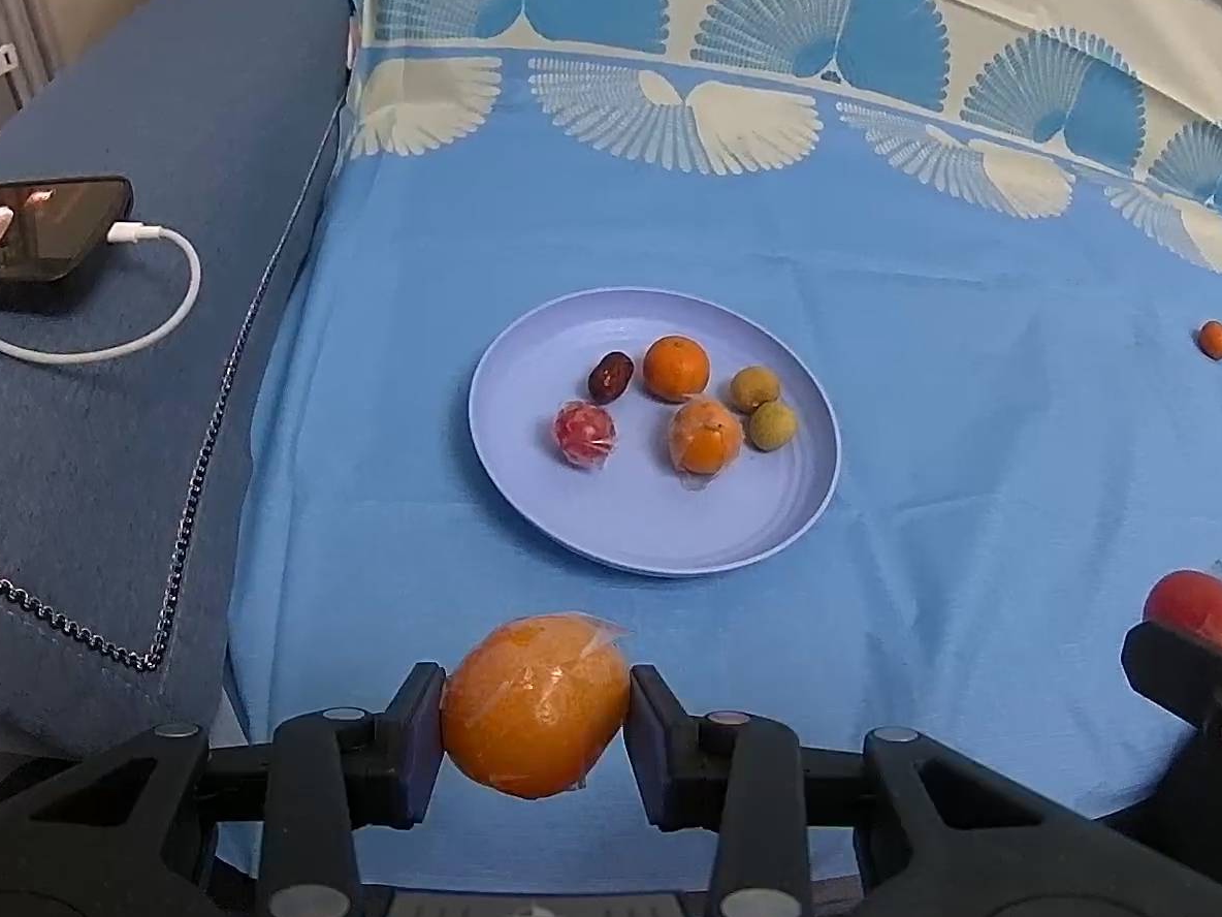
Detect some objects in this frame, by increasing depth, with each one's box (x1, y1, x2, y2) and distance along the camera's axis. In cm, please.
1. red fruit: [552, 401, 616, 469]; 38.7 cm
2. light purple plate: [469, 288, 841, 577]; 38.9 cm
3. green fruit: [746, 400, 798, 452]; 40.6 cm
4. green fruit: [729, 366, 780, 414]; 42.0 cm
5. brown date: [587, 351, 635, 405]; 42.1 cm

